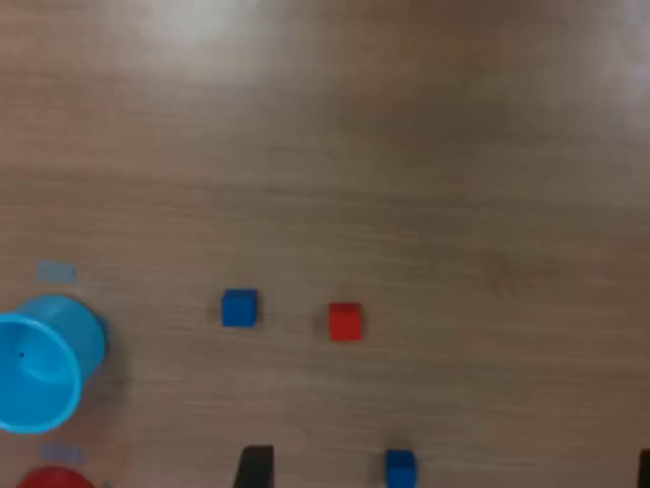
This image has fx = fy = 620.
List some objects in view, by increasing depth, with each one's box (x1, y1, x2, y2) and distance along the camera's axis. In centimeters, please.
1. blue cube: [221, 289, 257, 328]; 50.9 cm
2. red cube: [329, 303, 362, 342]; 51.2 cm
3. blue cup: [0, 295, 106, 434]; 54.9 cm

